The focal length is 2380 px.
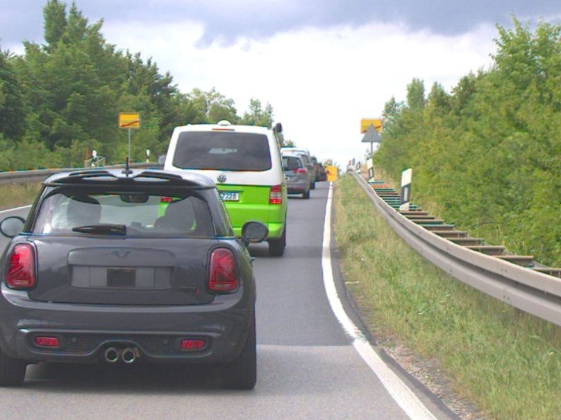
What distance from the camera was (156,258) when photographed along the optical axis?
14528mm

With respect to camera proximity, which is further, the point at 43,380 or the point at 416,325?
the point at 416,325

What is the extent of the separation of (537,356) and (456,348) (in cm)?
208

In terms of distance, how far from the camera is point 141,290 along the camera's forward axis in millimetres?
14506

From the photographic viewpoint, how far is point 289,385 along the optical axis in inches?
622

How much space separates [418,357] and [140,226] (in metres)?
4.56

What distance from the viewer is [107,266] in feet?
47.3

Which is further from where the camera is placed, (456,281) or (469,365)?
(456,281)

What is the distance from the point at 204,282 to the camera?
14.6 metres

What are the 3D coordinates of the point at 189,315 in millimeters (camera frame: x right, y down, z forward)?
(-561, 644, 14600)

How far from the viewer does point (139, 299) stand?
14543 mm

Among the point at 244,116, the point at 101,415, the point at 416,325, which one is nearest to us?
the point at 101,415

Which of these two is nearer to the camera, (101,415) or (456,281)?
(101,415)

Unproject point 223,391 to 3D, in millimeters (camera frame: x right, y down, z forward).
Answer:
(-364, 1152, 15118)

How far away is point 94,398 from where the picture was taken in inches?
582

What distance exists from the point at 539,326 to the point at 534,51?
102 ft

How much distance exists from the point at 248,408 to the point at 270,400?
0.83 feet

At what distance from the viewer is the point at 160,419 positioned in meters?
13.6

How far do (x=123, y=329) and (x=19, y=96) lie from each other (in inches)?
2534

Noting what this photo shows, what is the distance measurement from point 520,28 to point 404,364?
32891 millimetres

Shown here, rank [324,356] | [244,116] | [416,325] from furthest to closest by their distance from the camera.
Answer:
[244,116]
[416,325]
[324,356]

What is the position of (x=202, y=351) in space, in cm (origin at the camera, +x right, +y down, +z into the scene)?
(-48, 86, 1447)

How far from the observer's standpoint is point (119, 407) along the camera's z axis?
14.4 meters
